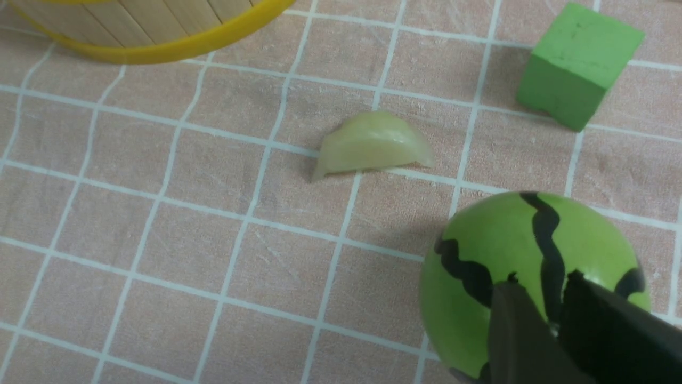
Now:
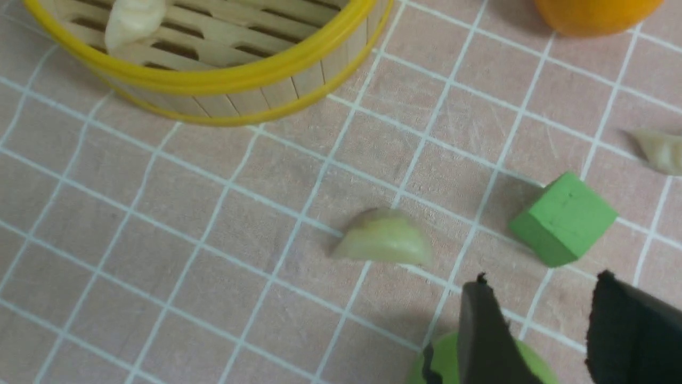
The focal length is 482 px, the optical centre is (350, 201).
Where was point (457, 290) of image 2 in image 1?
[470, 186]
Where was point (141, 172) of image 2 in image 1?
[86, 135]
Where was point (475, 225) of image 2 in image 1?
[475, 106]
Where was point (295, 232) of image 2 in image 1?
[266, 162]
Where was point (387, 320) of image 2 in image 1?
[392, 238]
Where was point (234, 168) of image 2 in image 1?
[186, 108]
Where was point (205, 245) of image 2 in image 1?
[165, 198]
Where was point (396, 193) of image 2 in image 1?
[375, 93]
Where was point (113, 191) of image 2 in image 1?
[58, 162]
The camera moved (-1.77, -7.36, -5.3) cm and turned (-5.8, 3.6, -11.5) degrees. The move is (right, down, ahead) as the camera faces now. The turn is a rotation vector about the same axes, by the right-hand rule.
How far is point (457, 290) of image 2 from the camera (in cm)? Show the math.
In image 1: (470, 186)
Lens distortion: small
Corrected for the turn = (470, 186) rotated by (5.8, -3.6, 11.5) degrees = (444, 159)
Parallax in y = 159 - 290 = -131 px
Pixels from centre = 159 - 201 = -42 px
Depth = (focal length · move down - pixels from centre · move ahead) / parallax = (482 · (-7.36) - (-42) · (-5.3)) / (-131) = (-3547.52 - 222.6) / (-131) = -3770.12 / (-131) = 28.8 cm
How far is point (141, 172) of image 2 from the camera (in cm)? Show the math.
In image 1: (86, 135)
Lens distortion: small
Corrected for the turn = (86, 135) rotated by (5.8, -3.6, 11.5) degrees = (63, 23)
Parallax in y = 23 - 172 = -149 px
Pixels from centre = 23 - 201 = -178 px
Depth = (focal length · move down - pixels from centre · move ahead) / parallax = (482 · (-7.36) - (-178) · (-5.3)) / (-149) = (-3547.52 - 943.4) / (-149) = -4490.92 / (-149) = 30.1 cm
